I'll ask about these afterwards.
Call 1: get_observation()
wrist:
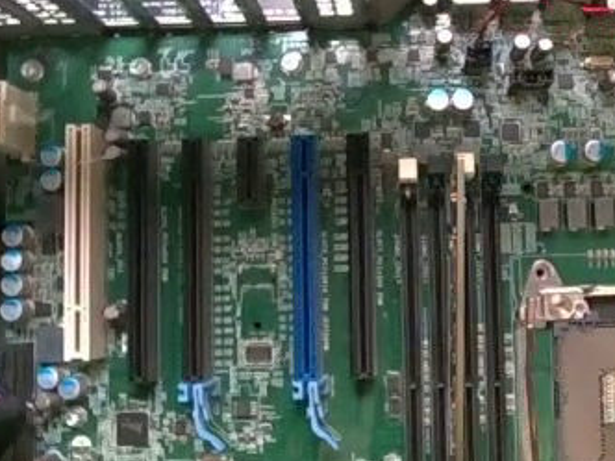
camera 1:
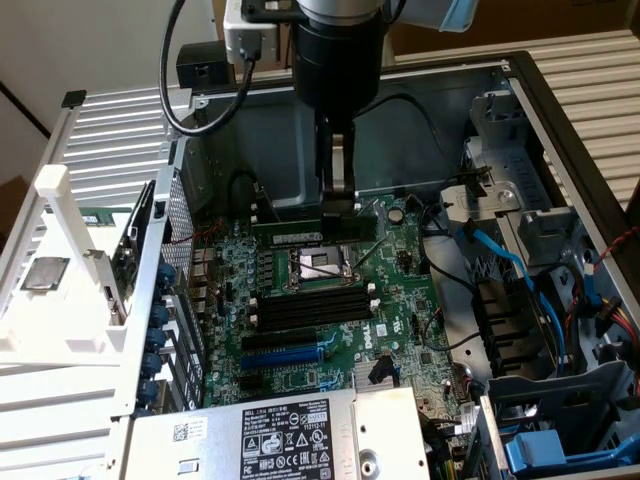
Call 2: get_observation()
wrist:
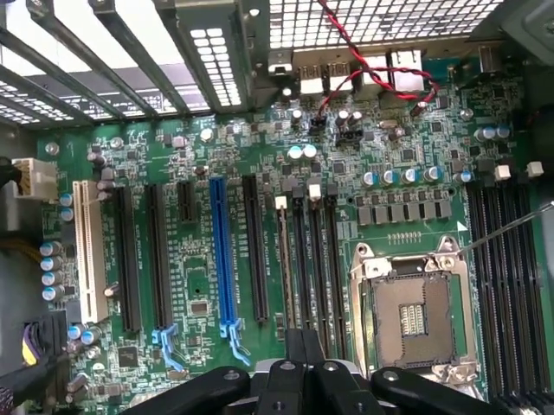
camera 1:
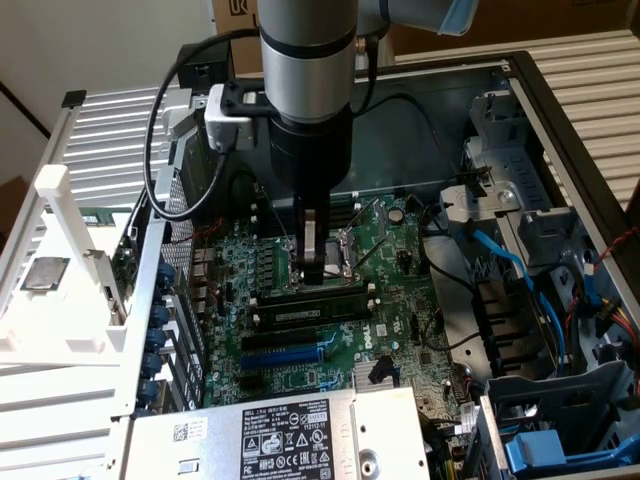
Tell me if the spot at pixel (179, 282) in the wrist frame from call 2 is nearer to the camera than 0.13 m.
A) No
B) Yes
A)
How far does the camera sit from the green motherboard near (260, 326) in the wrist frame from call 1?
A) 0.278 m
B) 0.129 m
A)
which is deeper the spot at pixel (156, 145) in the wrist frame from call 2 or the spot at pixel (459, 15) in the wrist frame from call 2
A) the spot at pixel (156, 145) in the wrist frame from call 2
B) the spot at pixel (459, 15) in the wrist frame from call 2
A)
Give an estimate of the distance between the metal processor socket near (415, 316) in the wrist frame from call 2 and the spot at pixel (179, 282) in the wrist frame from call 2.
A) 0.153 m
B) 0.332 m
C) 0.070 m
A)
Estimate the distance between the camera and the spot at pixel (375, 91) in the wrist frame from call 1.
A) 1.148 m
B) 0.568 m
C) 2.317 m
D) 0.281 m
D)
